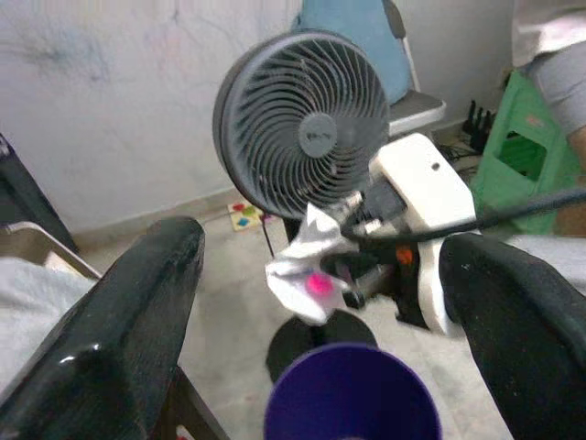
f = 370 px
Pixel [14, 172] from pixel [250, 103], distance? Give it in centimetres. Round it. 111
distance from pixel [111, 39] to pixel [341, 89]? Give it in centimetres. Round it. 100
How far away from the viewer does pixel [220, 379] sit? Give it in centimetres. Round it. 97
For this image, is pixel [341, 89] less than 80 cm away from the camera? yes
